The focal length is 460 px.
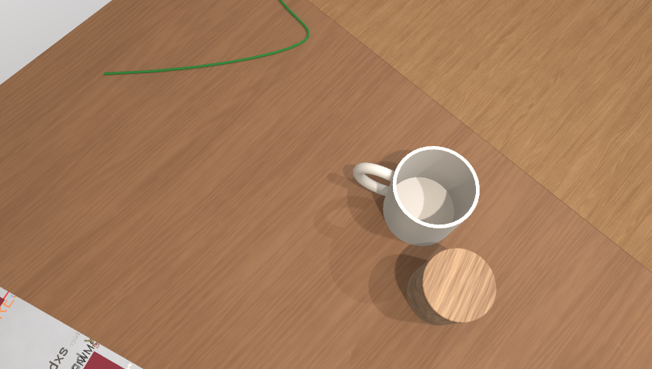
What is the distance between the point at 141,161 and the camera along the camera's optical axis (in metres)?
0.48

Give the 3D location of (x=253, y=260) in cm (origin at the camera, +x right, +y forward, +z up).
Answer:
(-7.1, 45.1, -7.4)

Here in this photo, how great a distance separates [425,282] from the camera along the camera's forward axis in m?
0.36

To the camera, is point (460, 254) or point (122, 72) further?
point (122, 72)

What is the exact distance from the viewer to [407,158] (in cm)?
40.0

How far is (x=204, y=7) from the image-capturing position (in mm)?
546

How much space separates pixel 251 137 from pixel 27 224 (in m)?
0.24

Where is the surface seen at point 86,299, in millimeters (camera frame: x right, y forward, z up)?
(-227, 441, -109)

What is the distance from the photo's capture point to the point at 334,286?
1.453 ft

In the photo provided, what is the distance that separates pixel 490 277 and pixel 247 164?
25.9cm

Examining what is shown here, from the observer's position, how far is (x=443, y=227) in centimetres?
38.1

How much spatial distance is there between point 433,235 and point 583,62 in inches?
50.15

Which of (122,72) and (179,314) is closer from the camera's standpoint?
(179,314)

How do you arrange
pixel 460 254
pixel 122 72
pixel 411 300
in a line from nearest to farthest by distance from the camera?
1. pixel 460 254
2. pixel 411 300
3. pixel 122 72

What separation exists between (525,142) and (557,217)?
36.81 inches

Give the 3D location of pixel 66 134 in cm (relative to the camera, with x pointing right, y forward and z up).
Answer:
(-27.7, 49.6, 5.4)

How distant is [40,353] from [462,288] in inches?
15.00

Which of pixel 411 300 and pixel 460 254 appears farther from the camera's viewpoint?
pixel 411 300

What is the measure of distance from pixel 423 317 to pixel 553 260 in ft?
0.47

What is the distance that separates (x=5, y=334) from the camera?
1.417ft

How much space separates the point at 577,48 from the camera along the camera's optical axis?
1.42m

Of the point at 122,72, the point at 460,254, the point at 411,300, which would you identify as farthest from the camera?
the point at 122,72

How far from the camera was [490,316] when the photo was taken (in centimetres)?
43.3
